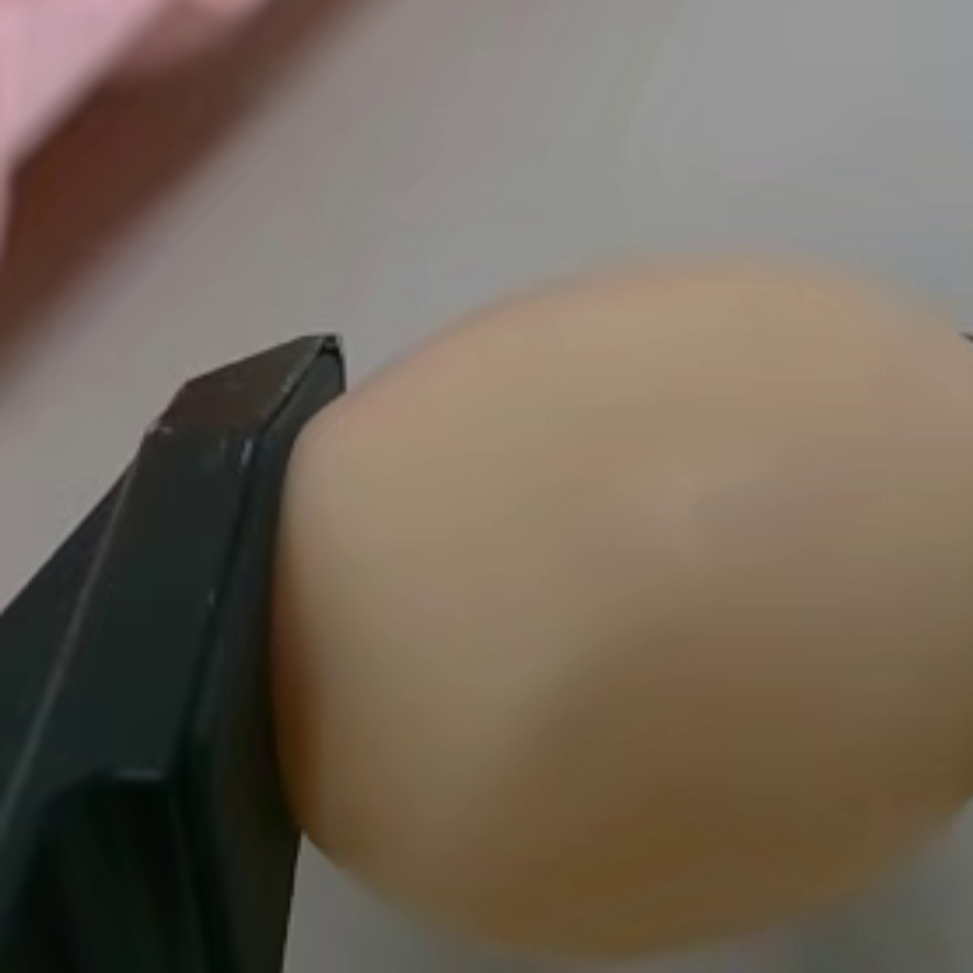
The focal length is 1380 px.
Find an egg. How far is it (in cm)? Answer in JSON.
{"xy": [670, 586], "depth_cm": 6.8}
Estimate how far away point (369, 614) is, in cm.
7.1
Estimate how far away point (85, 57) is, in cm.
11.0
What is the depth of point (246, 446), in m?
0.078
